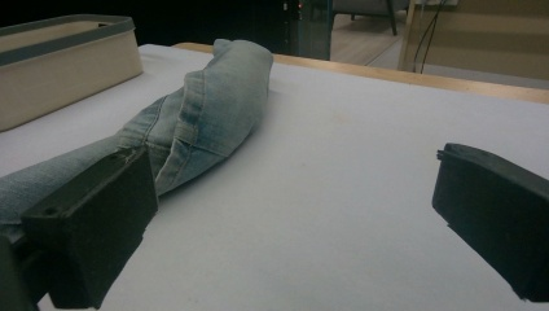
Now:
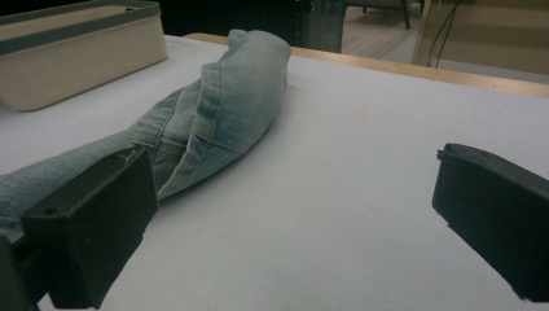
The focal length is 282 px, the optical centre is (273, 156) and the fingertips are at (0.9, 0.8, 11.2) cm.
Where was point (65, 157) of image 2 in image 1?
[53, 162]
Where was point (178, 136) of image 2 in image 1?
[162, 140]
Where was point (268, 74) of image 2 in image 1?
[250, 81]
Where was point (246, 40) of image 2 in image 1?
[229, 49]
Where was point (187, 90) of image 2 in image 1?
[171, 97]
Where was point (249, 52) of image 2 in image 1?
[231, 60]
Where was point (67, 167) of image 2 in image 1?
[56, 171]
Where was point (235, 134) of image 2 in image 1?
[217, 137]
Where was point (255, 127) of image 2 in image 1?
[238, 131]
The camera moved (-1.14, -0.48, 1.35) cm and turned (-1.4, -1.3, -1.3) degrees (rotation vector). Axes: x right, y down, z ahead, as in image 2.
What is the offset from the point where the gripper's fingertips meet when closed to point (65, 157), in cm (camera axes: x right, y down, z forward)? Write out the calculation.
Match in image 1: (53, 162)
Lens distortion: small
With the camera's turn undone = (53, 162) rotated by (1.4, 1.3, 1.3) degrees = (63, 150)
Parallax in y = 150 - 157 = -7 px, too small to triangulate
Depth by eye ≈ 20.8 cm
Right of the camera ≈ -15.5 cm
Down from the camera ≈ 0.1 cm
Offset = (right, down, depth) - fingertips = (-15.5, 0.1, 20.8) - (0.9, 0.8, 11.2) = (-16.4, -0.7, 9.6) cm
Would closing now pinch that exact spot? no
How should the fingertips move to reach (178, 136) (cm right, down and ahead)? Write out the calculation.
Match in image 1: (162, 140)
Lens distortion: small
With the camera's turn undone = (162, 140) rotated by (1.4, 1.3, 1.3) degrees = (170, 131)
Parallax in x = 170 - 178 = -8 px, too small to triangulate
Depth by eye ≈ 20.8 cm
Right of the camera = (x - centre x) · depth / focal length = (178 - 273) · 20.8 / 282 = -7.0 cm
Down from the camera = (y - centre y) · depth / focal length = (136 - 156) · 20.8 / 282 = -1.5 cm
Offset = (right, down, depth) - fingertips = (-7.0, -1.5, 20.8) - (0.9, 0.8, 11.2) = (-7.9, -2.3, 9.6) cm
Would closing now pinch that exact spot? no
